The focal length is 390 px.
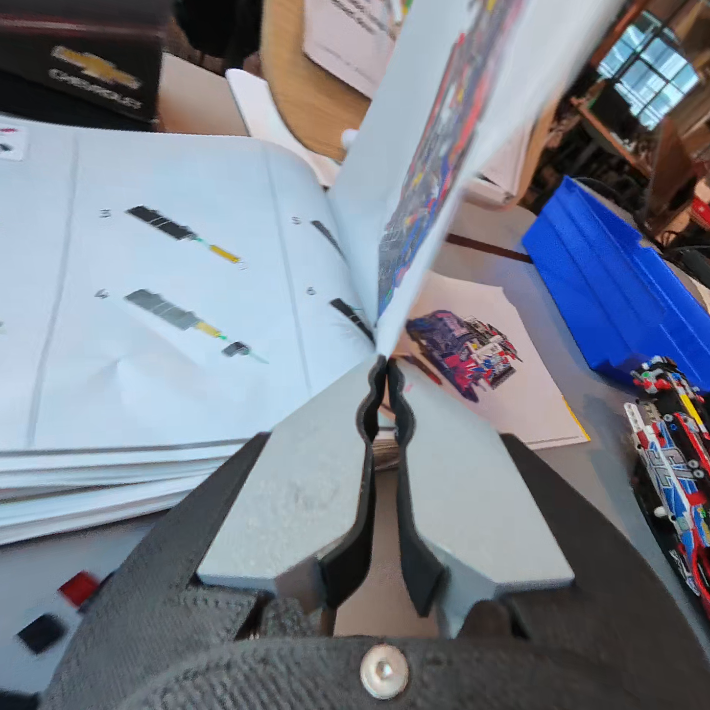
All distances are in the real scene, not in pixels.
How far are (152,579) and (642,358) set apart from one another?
20.37 inches

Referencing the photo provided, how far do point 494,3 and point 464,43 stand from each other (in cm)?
1.5

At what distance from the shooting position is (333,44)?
0.889 feet

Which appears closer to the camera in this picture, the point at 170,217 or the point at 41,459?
the point at 41,459

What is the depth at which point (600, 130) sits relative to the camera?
9.340 feet

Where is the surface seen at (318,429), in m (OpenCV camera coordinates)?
(-0.008, 0.019, 0.096)

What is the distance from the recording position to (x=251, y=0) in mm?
1561

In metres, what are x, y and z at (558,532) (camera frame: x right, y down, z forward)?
(0.037, 0.033, 0.066)

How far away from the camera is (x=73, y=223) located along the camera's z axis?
0.190 m

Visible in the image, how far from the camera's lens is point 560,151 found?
11.850 feet

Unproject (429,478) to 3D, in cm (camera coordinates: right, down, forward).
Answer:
(1.6, 2.7, 8.0)

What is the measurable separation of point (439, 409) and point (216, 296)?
0.404ft

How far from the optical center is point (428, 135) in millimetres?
136

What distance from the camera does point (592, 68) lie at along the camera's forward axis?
13.585ft

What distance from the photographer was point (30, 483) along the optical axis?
122mm

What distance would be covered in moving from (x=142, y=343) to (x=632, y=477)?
405mm

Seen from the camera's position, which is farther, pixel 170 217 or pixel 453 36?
pixel 170 217

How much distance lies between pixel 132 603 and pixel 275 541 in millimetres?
22

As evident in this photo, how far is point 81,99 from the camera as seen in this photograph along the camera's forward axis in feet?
0.959

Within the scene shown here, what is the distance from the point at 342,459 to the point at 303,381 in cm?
8.5
